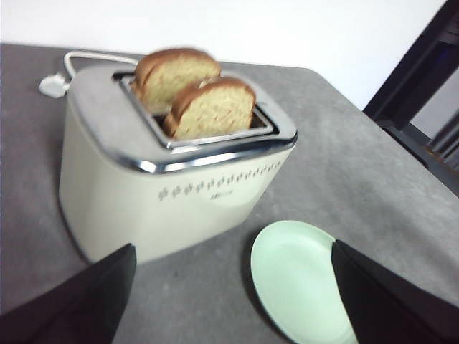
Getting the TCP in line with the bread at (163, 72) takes 7 cm to the left and 5 cm up.
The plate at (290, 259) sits 41 cm from the gripper's fingertips.
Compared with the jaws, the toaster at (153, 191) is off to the left.
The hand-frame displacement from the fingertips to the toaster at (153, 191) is 7 cm to the left, 5 cm down and 16 cm forward.
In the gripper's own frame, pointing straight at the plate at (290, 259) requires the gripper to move down.
